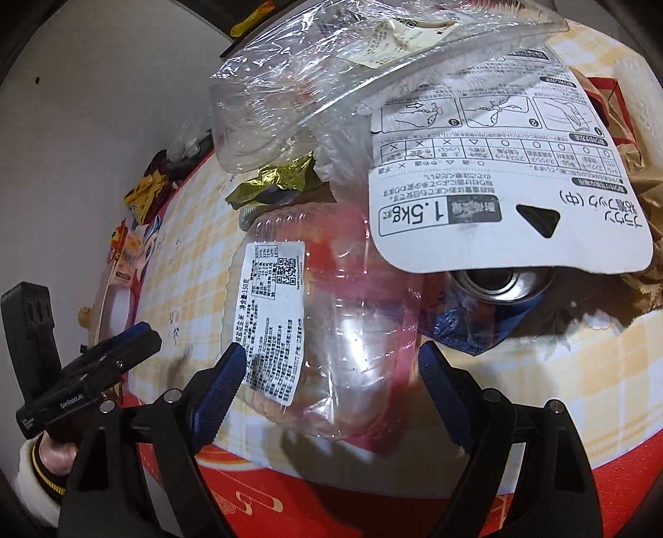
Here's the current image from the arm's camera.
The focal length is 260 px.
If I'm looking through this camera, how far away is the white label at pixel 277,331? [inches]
4.9 in
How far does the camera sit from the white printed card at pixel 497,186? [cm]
6.1 cm
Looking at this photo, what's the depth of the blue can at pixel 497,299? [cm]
8.7 cm
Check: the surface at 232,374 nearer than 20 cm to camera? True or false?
true
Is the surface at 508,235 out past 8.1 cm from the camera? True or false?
false
